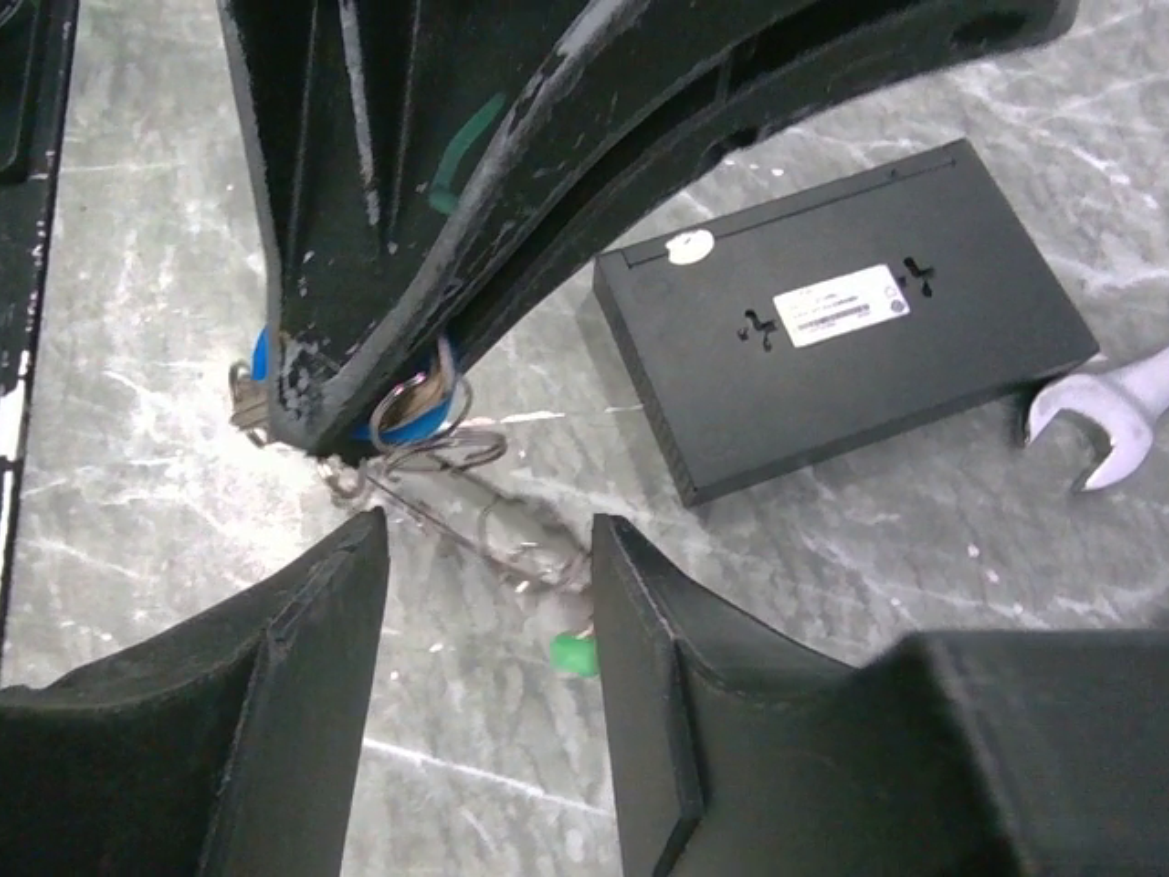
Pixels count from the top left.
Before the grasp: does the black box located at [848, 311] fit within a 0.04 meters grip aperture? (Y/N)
N
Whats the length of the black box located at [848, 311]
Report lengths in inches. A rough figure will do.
6 inches
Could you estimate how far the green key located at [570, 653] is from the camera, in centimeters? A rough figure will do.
28 centimeters
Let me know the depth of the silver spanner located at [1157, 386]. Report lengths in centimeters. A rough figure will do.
30 centimeters
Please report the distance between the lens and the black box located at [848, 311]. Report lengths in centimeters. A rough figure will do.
29 centimeters
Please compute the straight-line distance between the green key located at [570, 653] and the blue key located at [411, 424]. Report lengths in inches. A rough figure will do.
7 inches
